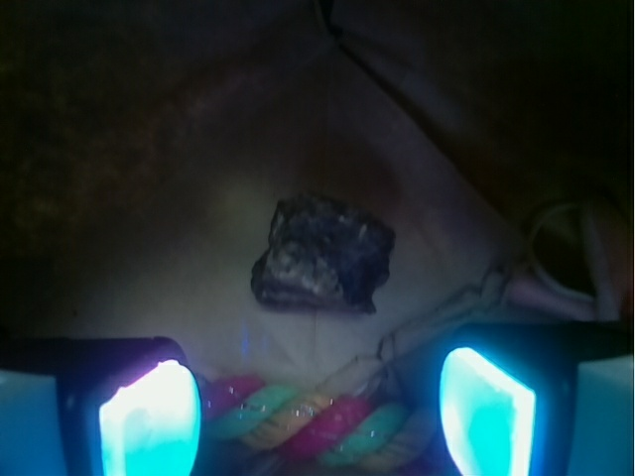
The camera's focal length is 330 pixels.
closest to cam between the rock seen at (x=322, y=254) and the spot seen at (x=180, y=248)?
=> The rock
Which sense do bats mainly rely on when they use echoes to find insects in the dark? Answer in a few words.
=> Their hearing
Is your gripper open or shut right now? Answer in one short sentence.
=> The gripper is open.
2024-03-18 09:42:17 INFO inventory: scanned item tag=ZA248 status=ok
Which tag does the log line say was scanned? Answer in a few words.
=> ZA248
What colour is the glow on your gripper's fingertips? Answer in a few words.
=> Bright cyan blue
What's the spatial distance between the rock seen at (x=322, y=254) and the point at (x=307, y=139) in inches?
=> 2.0 inches
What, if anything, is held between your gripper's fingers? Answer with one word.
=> Nothing
